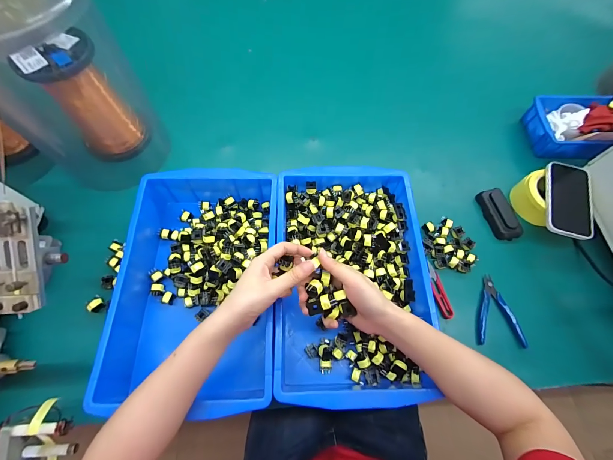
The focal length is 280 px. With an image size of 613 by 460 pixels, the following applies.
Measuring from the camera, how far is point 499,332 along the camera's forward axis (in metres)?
0.47

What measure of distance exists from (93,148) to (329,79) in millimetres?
566

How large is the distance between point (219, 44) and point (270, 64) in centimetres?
12.9

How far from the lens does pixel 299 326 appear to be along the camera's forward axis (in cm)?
47.2

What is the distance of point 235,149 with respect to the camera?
2.369ft

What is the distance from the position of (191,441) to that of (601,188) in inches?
51.07

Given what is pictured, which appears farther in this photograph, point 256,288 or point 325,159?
point 325,159

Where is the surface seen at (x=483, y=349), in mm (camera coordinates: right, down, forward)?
(293, 197, 465)

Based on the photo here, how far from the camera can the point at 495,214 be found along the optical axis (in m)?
0.55

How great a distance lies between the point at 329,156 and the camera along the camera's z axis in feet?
2.47

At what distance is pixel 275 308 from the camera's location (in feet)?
1.32

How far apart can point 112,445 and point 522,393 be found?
0.45 m

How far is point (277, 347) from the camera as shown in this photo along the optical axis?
38.2 cm

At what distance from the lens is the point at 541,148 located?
0.60m

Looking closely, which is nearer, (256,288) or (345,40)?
(256,288)

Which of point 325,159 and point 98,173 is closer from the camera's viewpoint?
point 98,173

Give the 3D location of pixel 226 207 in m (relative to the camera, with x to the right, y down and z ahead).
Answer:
(-0.150, -0.042, 0.529)

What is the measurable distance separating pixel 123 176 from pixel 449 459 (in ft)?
3.03

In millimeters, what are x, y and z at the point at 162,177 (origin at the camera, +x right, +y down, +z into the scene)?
(-249, -91, 488)

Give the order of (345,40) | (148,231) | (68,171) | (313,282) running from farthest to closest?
(345,40) → (68,171) → (148,231) → (313,282)

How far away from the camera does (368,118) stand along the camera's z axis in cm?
71.8

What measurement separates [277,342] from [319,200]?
0.787ft

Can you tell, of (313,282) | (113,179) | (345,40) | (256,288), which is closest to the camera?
(256,288)
